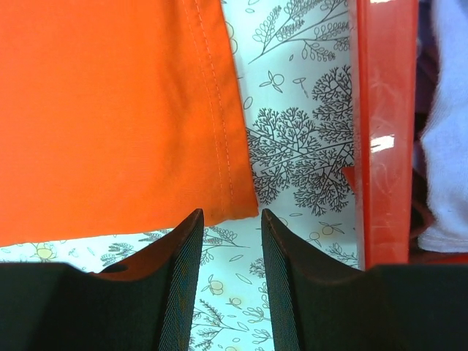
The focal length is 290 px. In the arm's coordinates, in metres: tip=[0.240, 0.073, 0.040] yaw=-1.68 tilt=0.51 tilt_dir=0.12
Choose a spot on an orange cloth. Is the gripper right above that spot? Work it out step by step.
Orange cloth: pixel (122, 128)
Spot straight below the gripper: (238, 192)
Offset right in the image ≈ -0.070 m
Offset up in the image ≈ 0.038 m
Image right, in the arm's axes = (cos(yaw), sin(yaw)) = (cos(-1.68), sin(-1.68)) = (-0.109, -0.994)
Image up, in the arm's axes = (-sin(yaw), cos(yaw)) = (0.994, -0.109)
Move = offset right × image right + offset up × image up = -0.070 × (-0.109, -0.994) + 0.038 × (0.994, -0.109) = (0.045, 0.065) m
Goal = tip + move = (0.240, 0.073) + (0.045, 0.065) = (0.285, 0.138) m
Distance to move = √(0.045² + 0.065²) = 0.079 m
Lined up (within 0.02 m)? 0.079 ≥ 0.02, so no
